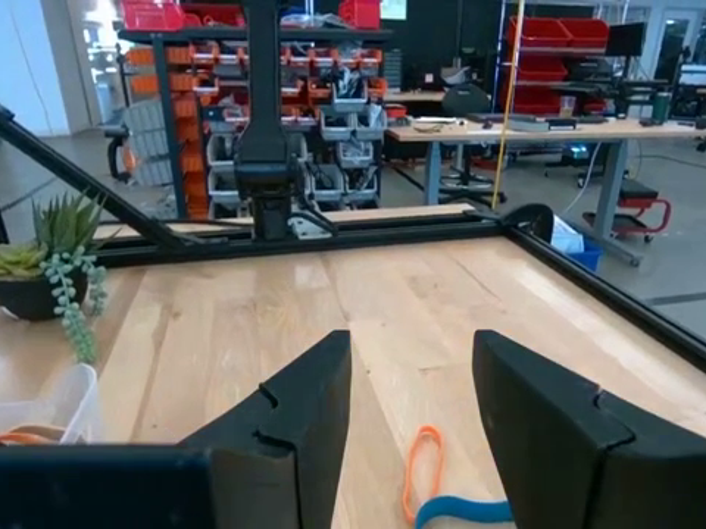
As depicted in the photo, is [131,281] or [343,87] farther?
[343,87]

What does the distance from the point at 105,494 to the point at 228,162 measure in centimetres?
215.7

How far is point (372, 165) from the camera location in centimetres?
224.0

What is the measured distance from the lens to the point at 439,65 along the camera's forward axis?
379.4cm

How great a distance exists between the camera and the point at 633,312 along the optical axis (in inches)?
19.91

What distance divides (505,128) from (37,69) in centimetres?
422.4

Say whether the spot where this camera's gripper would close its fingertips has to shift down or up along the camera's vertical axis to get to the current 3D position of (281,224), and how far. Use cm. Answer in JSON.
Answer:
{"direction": "up", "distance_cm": 7.6}

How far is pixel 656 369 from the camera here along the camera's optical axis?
42.3cm

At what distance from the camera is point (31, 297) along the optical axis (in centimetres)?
48.8

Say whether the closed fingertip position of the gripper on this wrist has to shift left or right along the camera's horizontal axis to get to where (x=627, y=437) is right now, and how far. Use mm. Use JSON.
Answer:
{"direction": "right", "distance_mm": 21}

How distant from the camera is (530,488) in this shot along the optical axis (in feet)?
0.253

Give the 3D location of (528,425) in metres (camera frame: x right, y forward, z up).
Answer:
(0.029, 0.077, -0.026)

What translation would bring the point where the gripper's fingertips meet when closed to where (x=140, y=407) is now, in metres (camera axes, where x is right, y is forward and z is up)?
(-0.184, 0.276, -0.096)

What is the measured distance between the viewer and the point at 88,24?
14.719 ft

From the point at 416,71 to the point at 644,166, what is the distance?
2.718 m

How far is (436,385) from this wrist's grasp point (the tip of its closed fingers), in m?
0.315

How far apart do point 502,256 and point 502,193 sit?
317.1 centimetres

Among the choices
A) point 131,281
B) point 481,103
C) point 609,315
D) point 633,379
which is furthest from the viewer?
point 481,103

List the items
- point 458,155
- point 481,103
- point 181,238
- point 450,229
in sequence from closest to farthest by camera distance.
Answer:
point 181,238 → point 450,229 → point 481,103 → point 458,155

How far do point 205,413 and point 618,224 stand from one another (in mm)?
3106

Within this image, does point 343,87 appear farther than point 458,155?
No

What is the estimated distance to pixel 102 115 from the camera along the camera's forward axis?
4.811 meters

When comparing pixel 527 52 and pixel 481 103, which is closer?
pixel 481 103

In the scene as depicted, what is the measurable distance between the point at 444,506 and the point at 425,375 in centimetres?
14.0

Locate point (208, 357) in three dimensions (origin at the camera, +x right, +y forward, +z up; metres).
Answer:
(-0.136, 0.449, -0.088)

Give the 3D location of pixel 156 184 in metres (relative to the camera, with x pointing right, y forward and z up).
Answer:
(-1.027, 2.511, 0.419)

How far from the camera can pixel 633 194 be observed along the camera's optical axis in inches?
111.28
